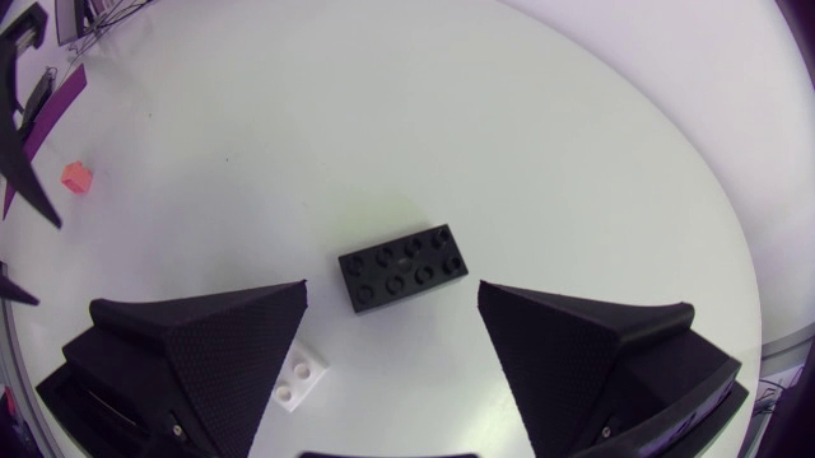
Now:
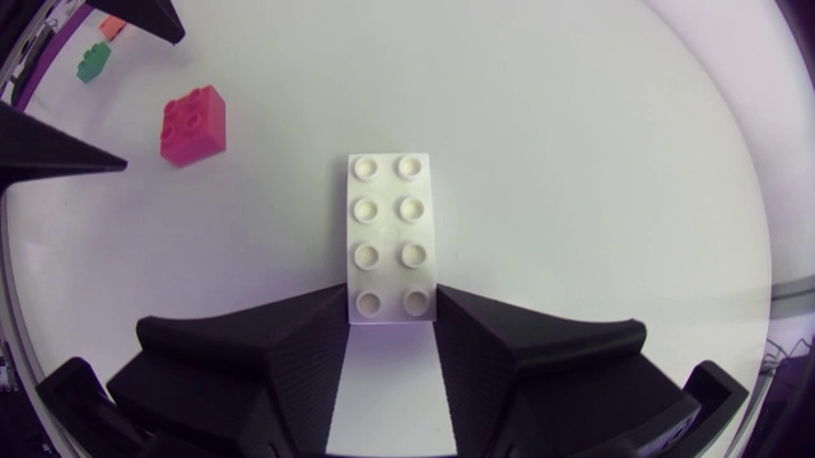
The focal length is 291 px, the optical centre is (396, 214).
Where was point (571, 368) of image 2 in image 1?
on the gripper
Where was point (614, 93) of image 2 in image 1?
[585, 273]
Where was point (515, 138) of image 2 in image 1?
[459, 371]
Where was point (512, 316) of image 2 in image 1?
on the gripper
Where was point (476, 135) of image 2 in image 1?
[421, 375]
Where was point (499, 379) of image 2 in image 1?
on the gripper
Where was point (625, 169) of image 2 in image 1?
hidden
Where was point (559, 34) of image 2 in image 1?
[534, 211]
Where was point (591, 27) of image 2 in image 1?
[575, 177]
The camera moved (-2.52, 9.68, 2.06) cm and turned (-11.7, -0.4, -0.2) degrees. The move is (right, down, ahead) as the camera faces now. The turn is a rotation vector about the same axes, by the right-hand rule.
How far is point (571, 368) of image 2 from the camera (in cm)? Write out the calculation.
Match in image 1: it moves with the camera, so can't triangulate
Depth by eye: about 3.8 cm
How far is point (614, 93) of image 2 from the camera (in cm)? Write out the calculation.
Match in image 1: (585, 273)
Lens distortion: too large to triangulate
Depth by eye: about 15.6 cm
